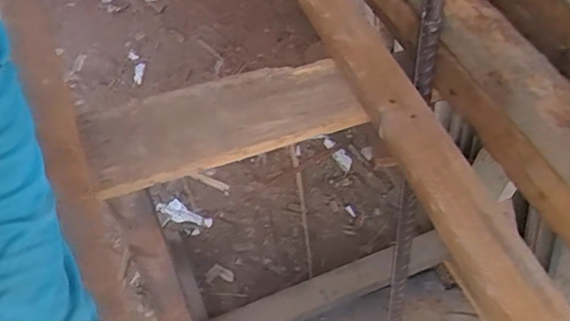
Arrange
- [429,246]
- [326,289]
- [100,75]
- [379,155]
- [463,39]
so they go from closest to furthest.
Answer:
1. [463,39]
2. [326,289]
3. [429,246]
4. [379,155]
5. [100,75]

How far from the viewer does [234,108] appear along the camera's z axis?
67.3cm

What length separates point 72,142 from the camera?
1.907 feet

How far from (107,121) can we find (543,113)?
1.666 feet

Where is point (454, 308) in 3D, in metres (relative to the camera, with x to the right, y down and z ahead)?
(0.409, 0.357, 1.258)

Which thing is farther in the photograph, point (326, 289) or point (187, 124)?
point (326, 289)

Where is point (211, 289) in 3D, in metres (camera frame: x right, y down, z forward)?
(-0.182, 0.320, 1.291)

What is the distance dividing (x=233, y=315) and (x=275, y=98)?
27.05 inches

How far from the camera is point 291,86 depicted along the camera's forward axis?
0.697 metres

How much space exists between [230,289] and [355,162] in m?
0.519

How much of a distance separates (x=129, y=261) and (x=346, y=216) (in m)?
0.797

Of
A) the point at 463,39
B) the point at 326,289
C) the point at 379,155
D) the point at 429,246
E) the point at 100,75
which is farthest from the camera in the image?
the point at 100,75

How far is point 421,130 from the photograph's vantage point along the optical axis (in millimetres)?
600

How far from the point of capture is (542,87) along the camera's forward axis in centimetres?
53.8

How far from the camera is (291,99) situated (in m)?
0.685

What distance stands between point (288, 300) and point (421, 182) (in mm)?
720

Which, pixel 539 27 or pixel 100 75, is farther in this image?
pixel 100 75

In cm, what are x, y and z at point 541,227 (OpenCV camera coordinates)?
(52.7, 13.9, 107.3)

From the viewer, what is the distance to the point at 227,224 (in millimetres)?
1405

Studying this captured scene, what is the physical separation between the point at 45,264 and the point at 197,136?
283 millimetres

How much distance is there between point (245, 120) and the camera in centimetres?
65.8

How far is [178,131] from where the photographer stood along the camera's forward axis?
2.085 feet

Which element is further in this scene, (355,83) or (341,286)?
(341,286)
